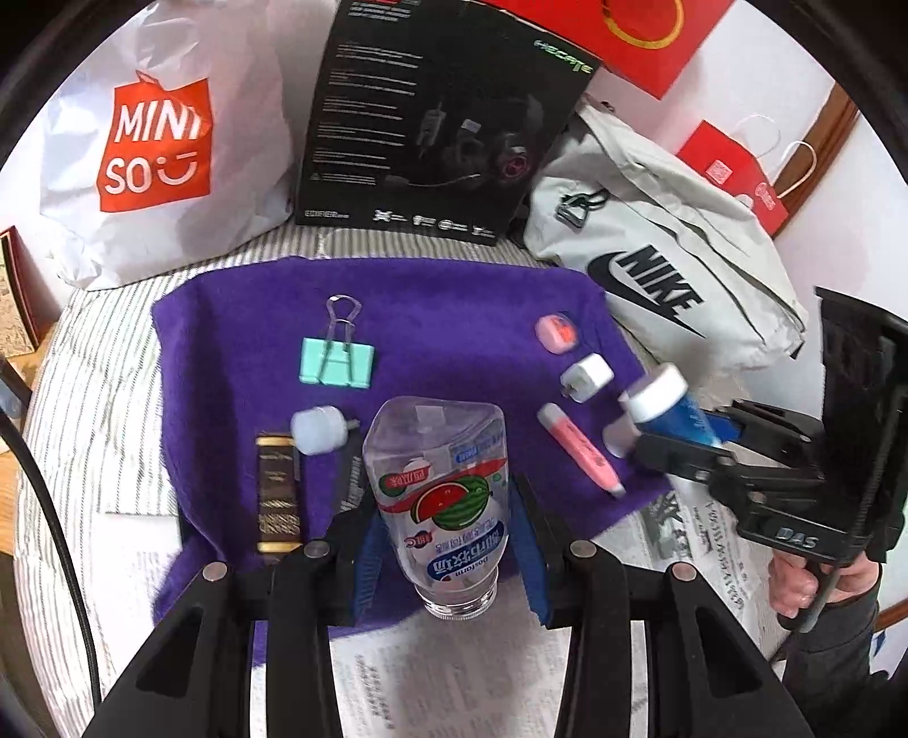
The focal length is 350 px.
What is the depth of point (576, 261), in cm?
32.2
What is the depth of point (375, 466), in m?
0.09
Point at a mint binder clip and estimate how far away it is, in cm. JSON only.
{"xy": [338, 361], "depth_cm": 19.6}
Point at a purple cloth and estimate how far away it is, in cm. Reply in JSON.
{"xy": [454, 296], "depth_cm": 26.0}
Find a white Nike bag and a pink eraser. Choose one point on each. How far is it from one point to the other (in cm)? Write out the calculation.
White Nike bag: pixel (670, 261), depth: about 27.4 cm
Pink eraser: pixel (557, 332), depth: about 27.0 cm
Gap across the image: about 15.3 cm
Depth gap = 27.4 - 27.0 = 0.4 cm
Straight-line distance = sqrt(gap across the image^2 + depth gap^2) = sqrt(15.3^2 + 0.4^2) = 15.3 cm
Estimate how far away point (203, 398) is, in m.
0.15
